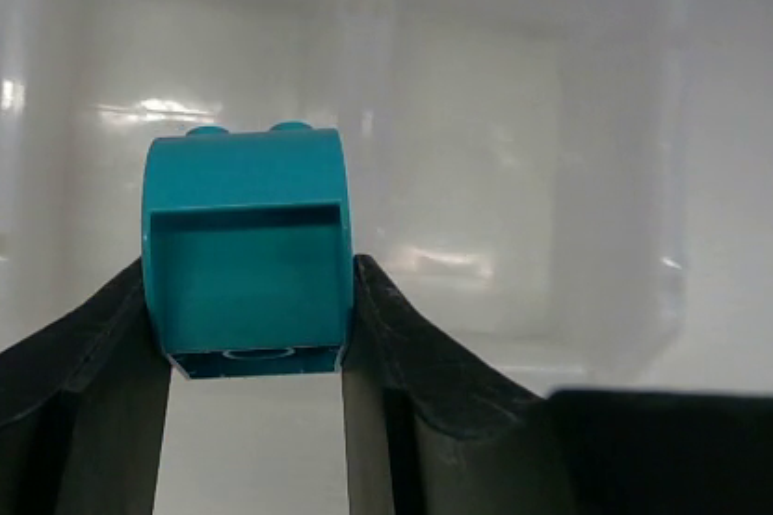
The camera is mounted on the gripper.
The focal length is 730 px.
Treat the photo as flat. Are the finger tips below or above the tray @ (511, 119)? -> below
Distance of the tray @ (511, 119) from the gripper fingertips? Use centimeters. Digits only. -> 21.7
